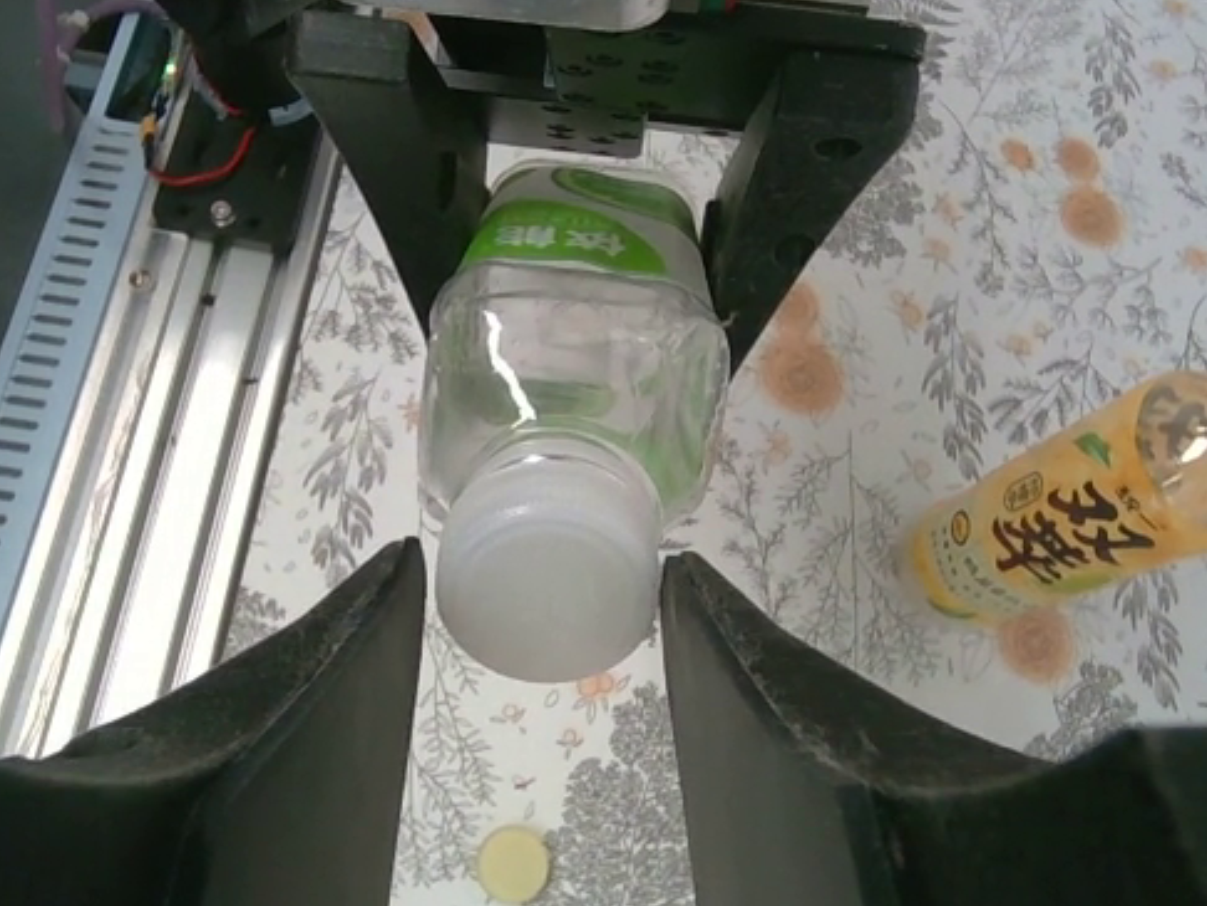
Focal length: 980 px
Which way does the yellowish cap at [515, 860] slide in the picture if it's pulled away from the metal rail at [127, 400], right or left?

right

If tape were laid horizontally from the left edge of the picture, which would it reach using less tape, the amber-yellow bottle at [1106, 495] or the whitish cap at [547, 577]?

the whitish cap

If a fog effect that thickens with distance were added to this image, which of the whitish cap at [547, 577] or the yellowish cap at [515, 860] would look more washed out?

the yellowish cap

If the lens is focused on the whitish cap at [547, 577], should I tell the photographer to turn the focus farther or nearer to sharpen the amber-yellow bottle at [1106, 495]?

farther

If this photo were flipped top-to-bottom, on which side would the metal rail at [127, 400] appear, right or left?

left

